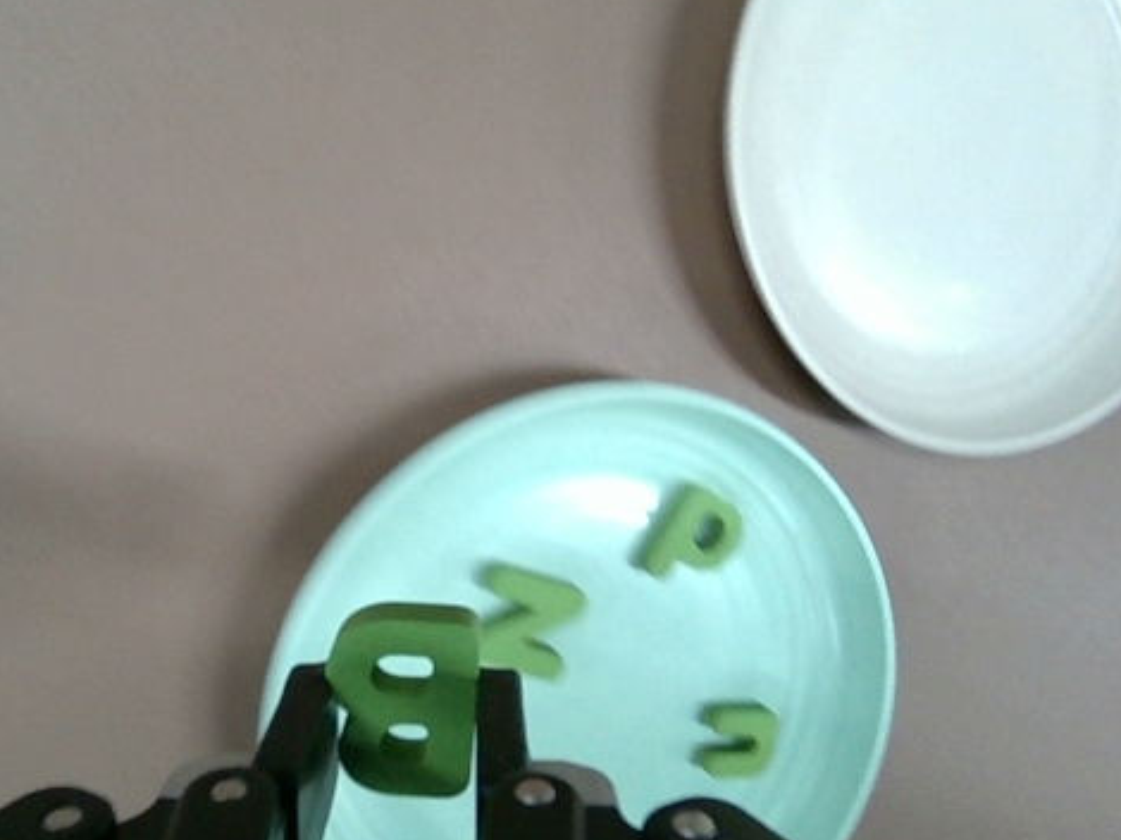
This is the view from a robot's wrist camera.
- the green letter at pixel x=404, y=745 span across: 21 mm.
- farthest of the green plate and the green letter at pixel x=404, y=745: The green plate.
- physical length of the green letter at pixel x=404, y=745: 30 mm.
